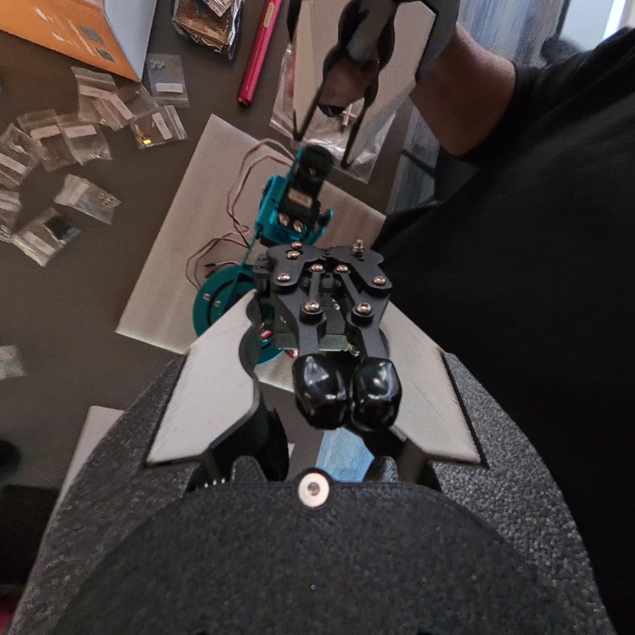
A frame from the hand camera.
point 282,140 camera depth: 37.6 cm
point 243,317 depth value: 10.9 cm
dist point 430,470 to point 243,317: 8.2 cm
range to point 181,102: 34.3 cm
point 552,107 to point 181,102 straight line: 43.3 cm
point 430,470/point 146,2 farther from lens: point 146,2
point 120,2 z-depth: 26.6 cm
